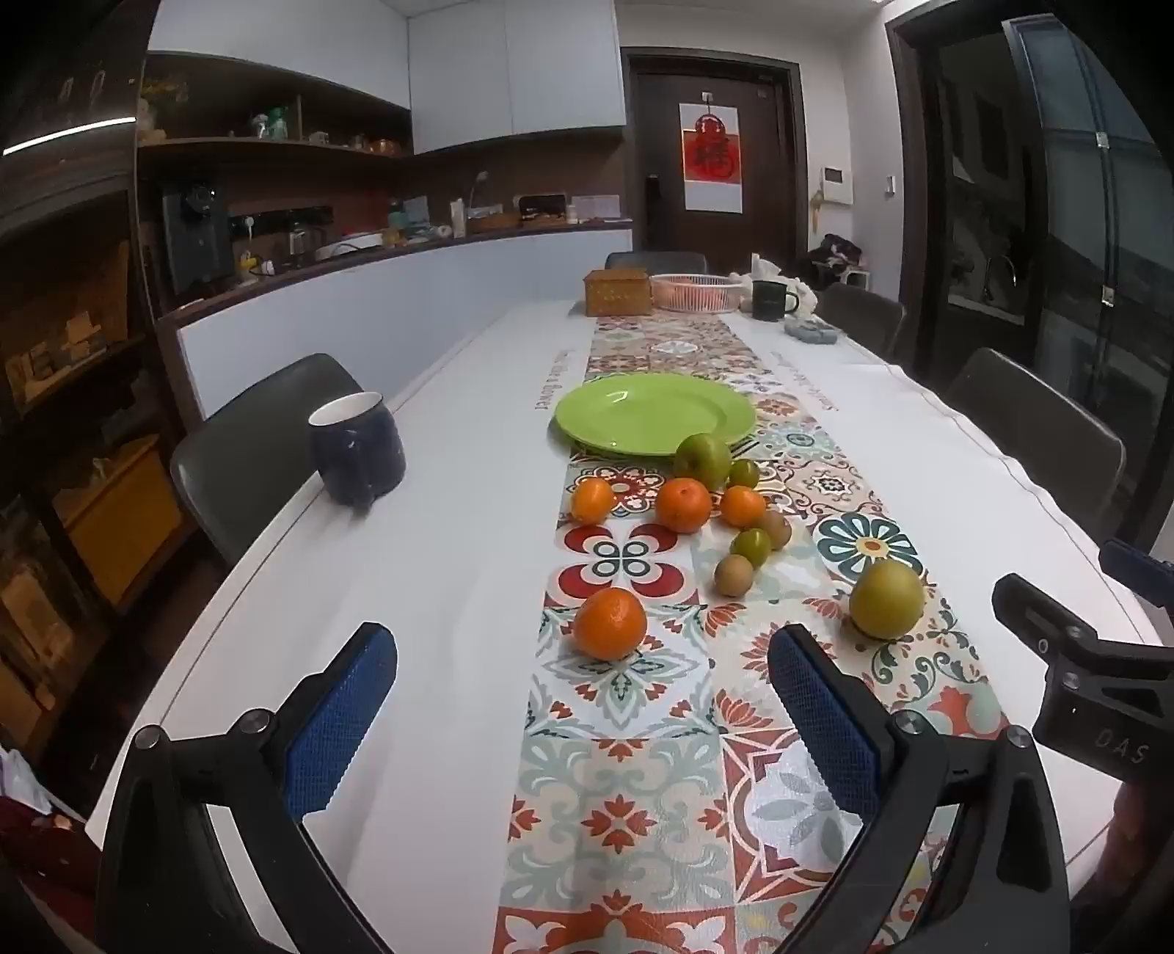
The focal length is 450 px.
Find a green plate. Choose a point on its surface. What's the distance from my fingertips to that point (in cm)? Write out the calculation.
Where the fingertips would meet: pixel (581, 616), depth ≈ 13.1 cm
Green plate: pixel (642, 415), depth ≈ 50.5 cm
Forward = object depth − fingertip depth = 50.5 − 13.1 = 37.4 cm
Right of the fingertips ≈ 6.9 cm
Down from the fingertips ≈ -12.9 cm
Straight-line distance = √(forward² + right² + down²) = √(37.4² + 6.9² + (-12.9)²) = 40.2 cm
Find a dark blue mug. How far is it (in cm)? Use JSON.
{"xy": [356, 445], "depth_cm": 35.7}
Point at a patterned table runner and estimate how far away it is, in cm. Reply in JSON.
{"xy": [674, 816], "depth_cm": 16.3}
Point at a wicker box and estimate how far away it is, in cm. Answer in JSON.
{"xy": [617, 293], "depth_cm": 98.7}
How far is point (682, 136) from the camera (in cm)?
183.0
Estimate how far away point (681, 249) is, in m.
2.203
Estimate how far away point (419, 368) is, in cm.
168.9
